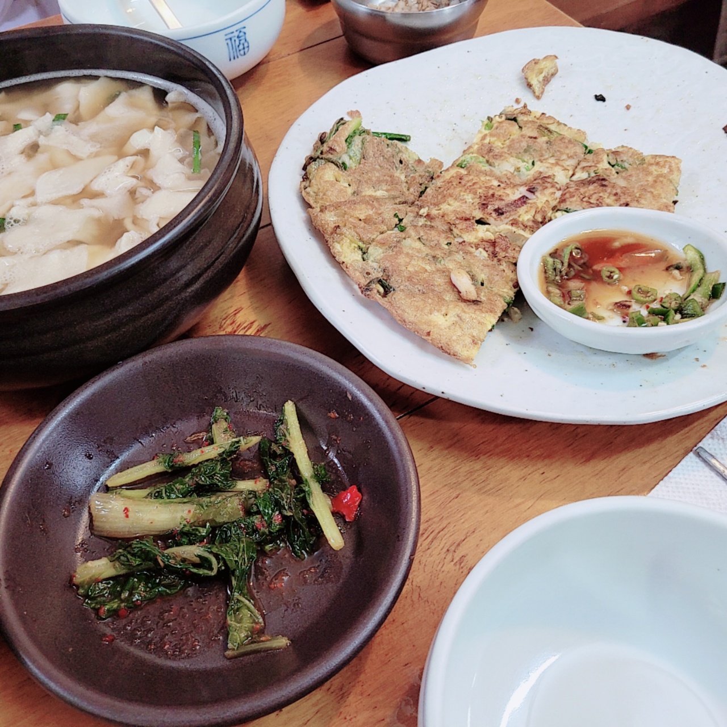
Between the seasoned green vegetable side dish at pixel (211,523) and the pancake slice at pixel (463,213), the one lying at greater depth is the pancake slice.
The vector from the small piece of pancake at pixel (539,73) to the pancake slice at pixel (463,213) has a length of 11.0 cm.
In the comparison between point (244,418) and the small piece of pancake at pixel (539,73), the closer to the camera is point (244,418).
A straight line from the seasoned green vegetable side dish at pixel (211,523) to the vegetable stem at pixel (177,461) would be 2.9 cm long.
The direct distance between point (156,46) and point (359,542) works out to 23.5 cm.
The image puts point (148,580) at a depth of 34.4 cm.
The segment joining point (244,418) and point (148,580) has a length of 7.4 cm.
